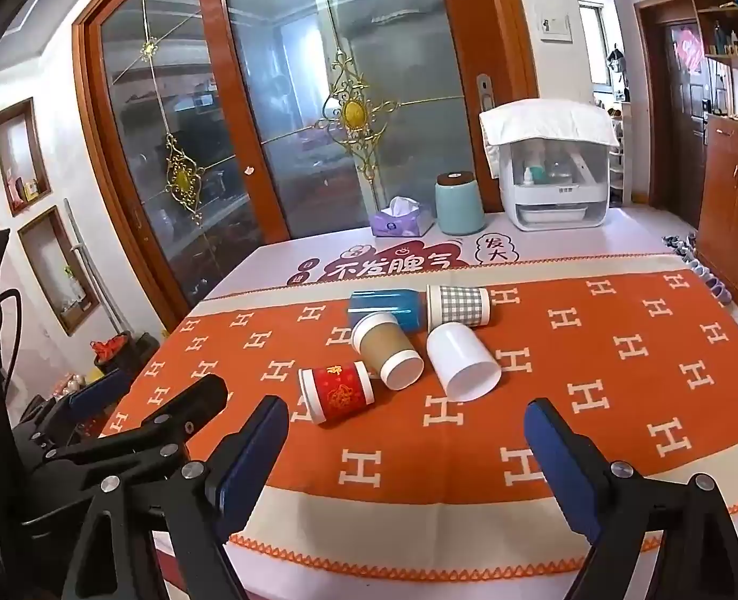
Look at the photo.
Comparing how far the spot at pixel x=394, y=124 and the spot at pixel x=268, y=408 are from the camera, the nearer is the spot at pixel x=268, y=408.
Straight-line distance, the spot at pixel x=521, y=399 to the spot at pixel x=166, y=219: 1483 millimetres.
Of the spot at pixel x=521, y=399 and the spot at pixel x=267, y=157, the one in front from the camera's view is the spot at pixel x=521, y=399.
